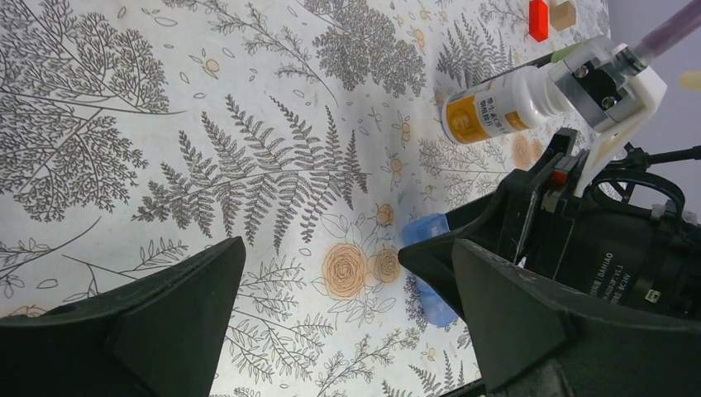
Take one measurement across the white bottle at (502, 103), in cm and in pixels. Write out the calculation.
Actual size ≈ 4.7 cm
Edges: (492, 79), (514, 131)
Size in pixels = sqrt((514 - 492)^2 + (131 - 79)^2) = 56 px
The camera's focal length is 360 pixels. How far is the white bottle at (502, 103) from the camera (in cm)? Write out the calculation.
Distance from the camera = focal length * actual size / size in pixels = 360 * 4.7 / 56 = 30.2 cm
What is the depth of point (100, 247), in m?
0.17
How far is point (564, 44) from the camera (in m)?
0.54
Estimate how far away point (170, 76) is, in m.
0.20
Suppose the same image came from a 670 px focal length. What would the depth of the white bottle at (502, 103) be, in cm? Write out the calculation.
Distance from the camera = focal length * actual size / size in pixels = 670 * 4.7 / 56 = 56.2 cm
